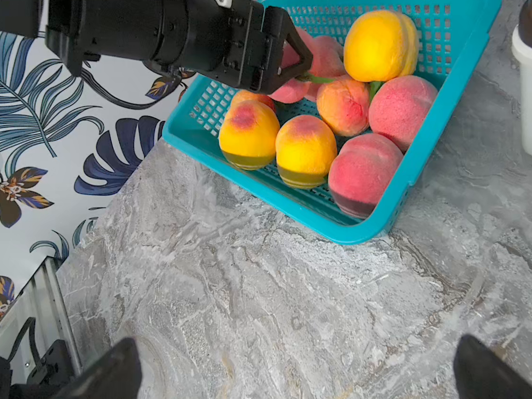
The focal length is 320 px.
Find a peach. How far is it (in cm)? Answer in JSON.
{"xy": [363, 169], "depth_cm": 29.5}
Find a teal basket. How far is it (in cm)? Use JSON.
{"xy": [452, 10], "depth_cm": 31.9}
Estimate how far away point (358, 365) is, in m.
0.290
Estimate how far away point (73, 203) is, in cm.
63.3
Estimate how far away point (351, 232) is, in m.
0.238
